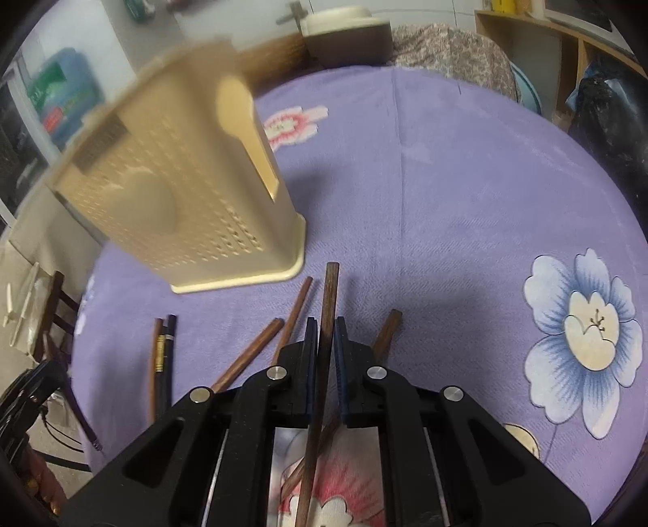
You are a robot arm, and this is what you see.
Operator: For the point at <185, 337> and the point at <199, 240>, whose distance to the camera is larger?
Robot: the point at <185, 337>
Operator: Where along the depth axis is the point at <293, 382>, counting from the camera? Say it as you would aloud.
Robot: seventy-eight millimetres
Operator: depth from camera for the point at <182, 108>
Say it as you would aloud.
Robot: sixty-nine millimetres
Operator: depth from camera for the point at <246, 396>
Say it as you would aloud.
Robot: sixty-seven millimetres
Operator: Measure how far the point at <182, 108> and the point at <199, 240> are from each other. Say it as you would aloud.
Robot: eighty-six millimetres
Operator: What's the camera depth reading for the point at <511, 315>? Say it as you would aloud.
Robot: one hundred seventeen millimetres
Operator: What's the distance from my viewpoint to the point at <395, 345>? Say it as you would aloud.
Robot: one hundred thirty-one millimetres
